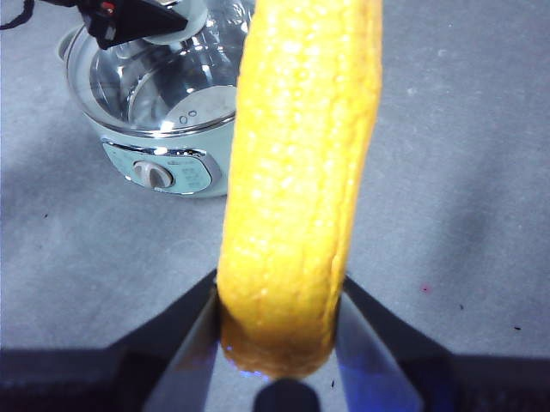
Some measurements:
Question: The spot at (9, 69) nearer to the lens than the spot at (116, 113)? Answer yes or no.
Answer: No.

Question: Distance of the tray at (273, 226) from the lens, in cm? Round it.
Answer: Can't see any tray.

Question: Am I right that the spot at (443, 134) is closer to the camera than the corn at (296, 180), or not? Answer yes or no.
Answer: No.

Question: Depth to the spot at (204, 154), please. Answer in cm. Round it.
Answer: 36 centimetres.

